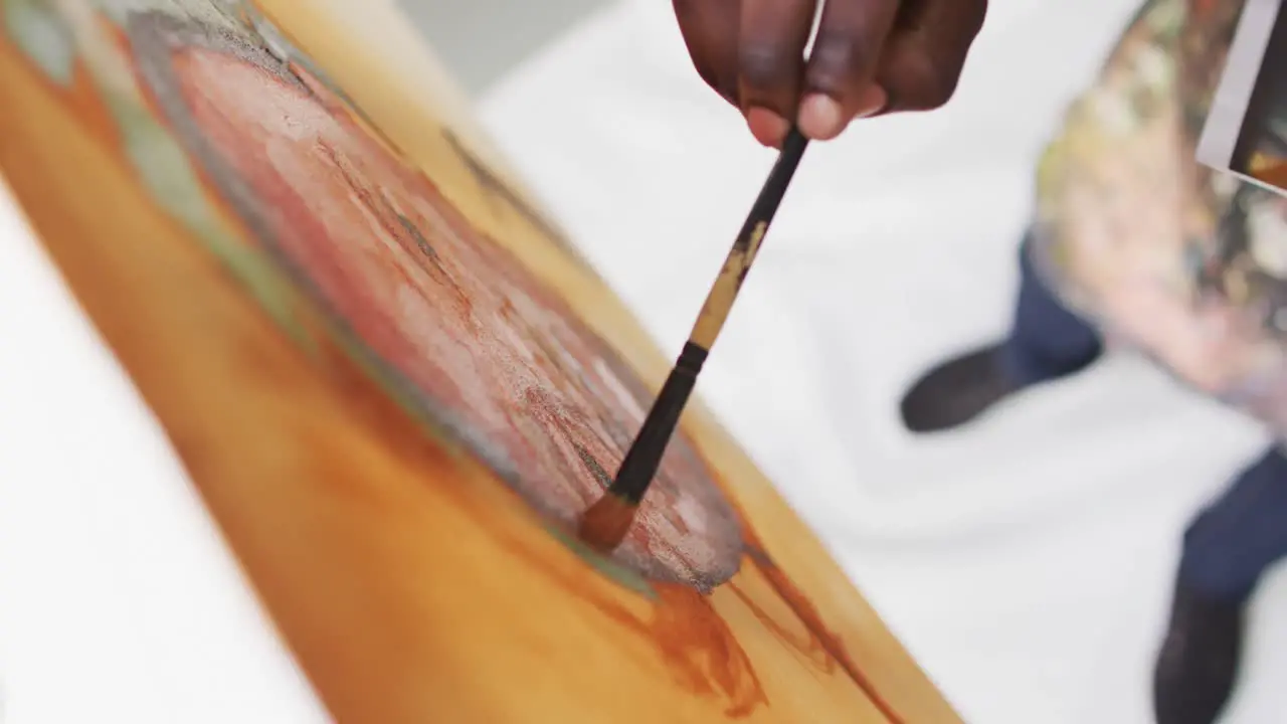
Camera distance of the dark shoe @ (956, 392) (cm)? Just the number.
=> 181.0
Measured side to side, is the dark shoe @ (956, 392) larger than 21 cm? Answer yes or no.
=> No
